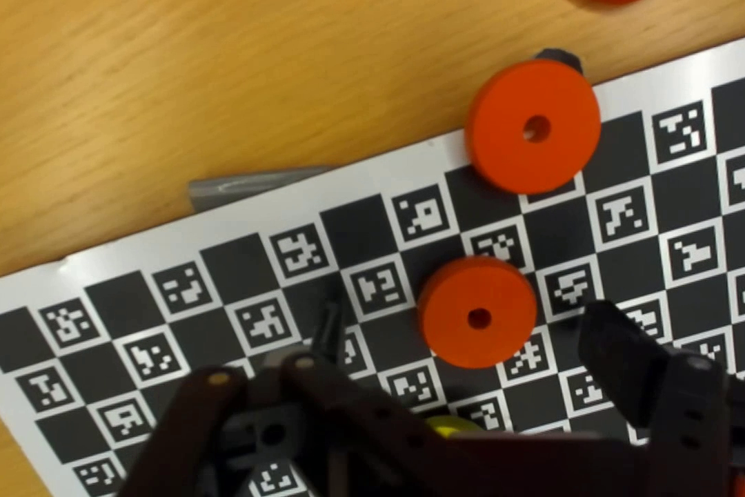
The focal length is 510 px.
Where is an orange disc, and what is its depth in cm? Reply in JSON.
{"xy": [477, 308], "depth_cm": 15.6}
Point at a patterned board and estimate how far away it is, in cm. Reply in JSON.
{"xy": [670, 235], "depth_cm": 16.1}
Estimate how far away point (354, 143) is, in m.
0.171
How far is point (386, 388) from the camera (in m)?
0.177
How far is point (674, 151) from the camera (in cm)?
15.3
